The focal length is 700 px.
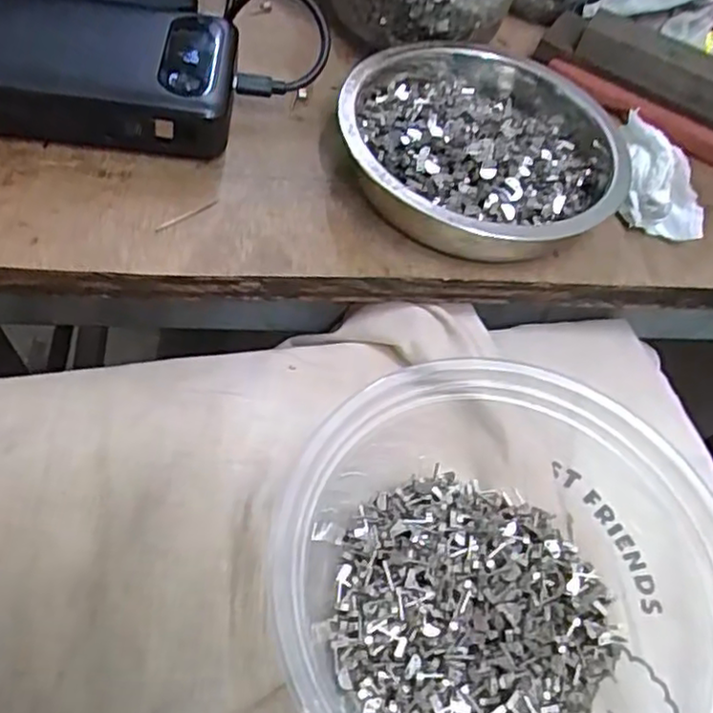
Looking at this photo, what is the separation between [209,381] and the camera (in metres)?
0.269

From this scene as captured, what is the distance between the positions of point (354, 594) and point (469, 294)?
0.423 ft

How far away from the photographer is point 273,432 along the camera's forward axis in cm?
25.5

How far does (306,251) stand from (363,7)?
0.134m

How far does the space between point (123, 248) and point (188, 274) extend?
0.98 inches

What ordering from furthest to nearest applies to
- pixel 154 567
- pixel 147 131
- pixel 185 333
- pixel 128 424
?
1. pixel 185 333
2. pixel 147 131
3. pixel 128 424
4. pixel 154 567

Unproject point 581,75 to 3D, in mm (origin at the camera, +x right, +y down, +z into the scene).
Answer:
(111, -139, 347)

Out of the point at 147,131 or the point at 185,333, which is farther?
the point at 185,333

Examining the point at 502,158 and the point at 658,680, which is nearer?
the point at 658,680

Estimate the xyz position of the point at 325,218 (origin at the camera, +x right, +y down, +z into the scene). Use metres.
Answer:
(-0.013, -0.056, 0.285)

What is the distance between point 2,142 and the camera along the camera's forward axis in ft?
0.908

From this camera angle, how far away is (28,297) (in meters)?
0.268

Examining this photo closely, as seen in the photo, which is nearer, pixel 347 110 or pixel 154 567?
pixel 154 567

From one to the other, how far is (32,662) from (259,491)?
0.082 m

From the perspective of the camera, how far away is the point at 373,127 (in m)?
0.290

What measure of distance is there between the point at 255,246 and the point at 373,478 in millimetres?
99

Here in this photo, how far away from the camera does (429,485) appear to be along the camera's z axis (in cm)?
24.8

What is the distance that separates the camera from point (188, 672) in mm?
204

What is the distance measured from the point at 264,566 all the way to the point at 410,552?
4.7 centimetres

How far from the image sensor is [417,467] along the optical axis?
25.0 centimetres

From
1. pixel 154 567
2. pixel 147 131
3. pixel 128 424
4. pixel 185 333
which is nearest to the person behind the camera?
pixel 154 567

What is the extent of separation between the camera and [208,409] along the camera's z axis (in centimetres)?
25.8

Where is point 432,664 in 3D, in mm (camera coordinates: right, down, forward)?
(23, 95, 216)
